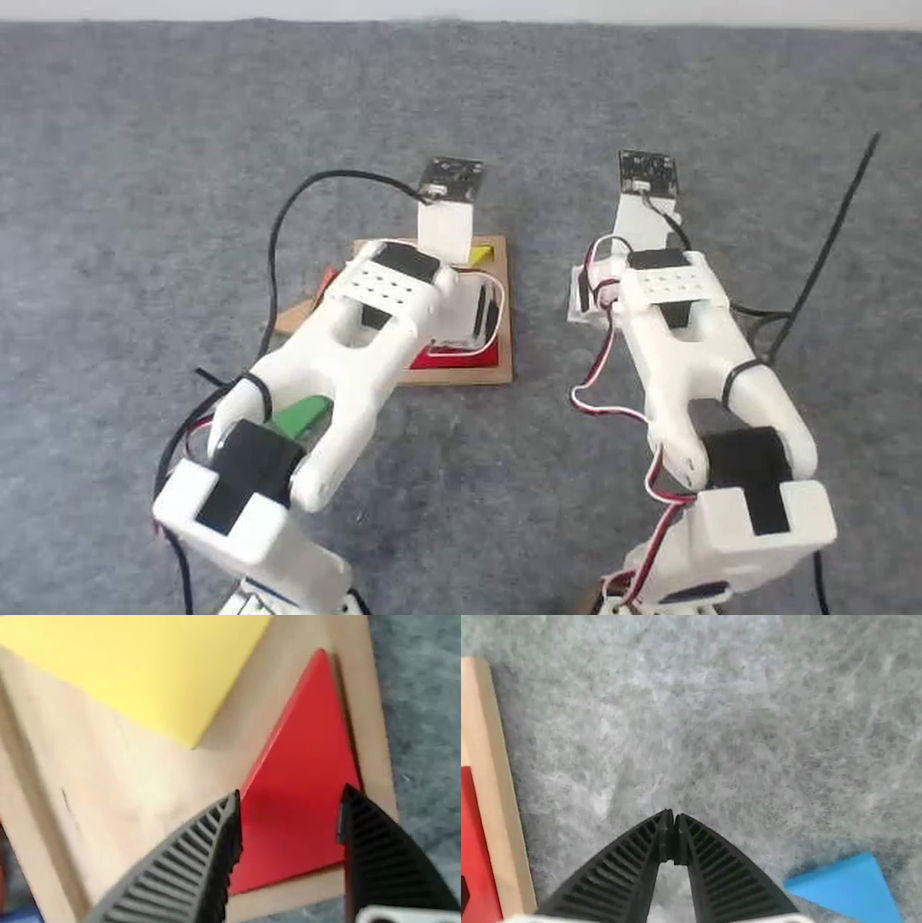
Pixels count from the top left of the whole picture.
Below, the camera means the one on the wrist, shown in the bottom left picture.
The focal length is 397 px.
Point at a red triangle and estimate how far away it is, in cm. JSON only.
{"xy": [295, 796], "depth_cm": 13.0}
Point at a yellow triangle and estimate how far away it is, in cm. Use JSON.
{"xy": [167, 656], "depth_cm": 11.8}
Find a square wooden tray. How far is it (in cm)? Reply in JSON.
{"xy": [348, 647], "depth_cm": 12.2}
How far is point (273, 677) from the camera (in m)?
0.129
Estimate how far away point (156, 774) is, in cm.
13.1
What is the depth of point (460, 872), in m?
0.151
